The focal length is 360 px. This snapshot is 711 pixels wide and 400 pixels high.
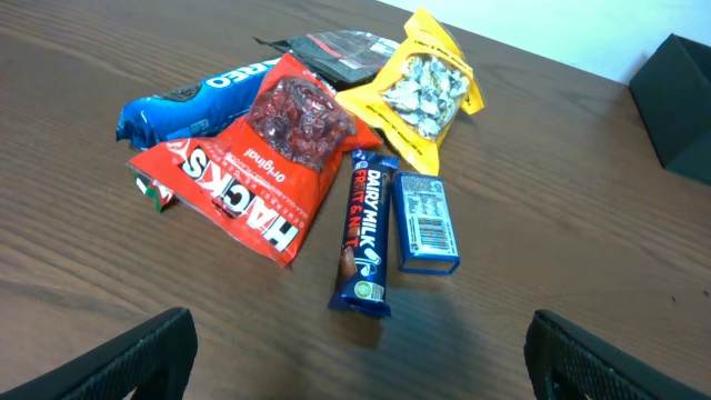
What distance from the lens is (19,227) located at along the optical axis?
0.218 m

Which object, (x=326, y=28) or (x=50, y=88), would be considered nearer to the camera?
(x=50, y=88)

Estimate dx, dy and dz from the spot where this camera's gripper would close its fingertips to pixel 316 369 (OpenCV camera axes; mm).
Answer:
(-23, 61, 107)

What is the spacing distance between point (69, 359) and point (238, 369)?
0.272 ft

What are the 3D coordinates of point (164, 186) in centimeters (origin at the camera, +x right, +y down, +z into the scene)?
(-11.9, -0.9, 22.2)

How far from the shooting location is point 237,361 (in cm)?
19.6

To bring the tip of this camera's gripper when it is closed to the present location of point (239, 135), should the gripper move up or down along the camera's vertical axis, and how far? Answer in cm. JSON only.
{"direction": "up", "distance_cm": 7.8}

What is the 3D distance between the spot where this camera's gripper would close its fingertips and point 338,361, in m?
0.127

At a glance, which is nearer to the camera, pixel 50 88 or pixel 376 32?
pixel 50 88

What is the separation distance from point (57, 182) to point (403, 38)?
1.372 ft

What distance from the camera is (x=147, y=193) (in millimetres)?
245

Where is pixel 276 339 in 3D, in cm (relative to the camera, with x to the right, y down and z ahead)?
(-4.7, 8.0, 20.8)

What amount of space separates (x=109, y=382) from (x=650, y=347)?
325 mm

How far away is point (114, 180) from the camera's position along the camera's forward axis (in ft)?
0.826

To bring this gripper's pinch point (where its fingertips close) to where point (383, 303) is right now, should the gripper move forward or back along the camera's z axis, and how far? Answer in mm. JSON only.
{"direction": "forward", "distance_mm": 126}

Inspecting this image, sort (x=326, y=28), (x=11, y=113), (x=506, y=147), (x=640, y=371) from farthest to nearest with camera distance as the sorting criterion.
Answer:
1. (x=326, y=28)
2. (x=506, y=147)
3. (x=11, y=113)
4. (x=640, y=371)

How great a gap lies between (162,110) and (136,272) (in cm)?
11.2

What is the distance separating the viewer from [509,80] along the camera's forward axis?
1.546 feet

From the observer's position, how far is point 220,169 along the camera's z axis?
232mm

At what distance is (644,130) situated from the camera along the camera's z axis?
458 mm

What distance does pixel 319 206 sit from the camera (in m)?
0.274

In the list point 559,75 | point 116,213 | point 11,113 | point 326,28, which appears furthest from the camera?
point 559,75

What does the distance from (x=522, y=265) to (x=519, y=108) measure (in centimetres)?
22.9

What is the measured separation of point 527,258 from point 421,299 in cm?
10.2

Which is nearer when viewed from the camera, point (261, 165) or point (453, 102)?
point (261, 165)

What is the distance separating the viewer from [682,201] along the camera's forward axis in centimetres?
37.7

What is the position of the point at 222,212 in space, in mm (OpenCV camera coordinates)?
(-87, 8, 230)
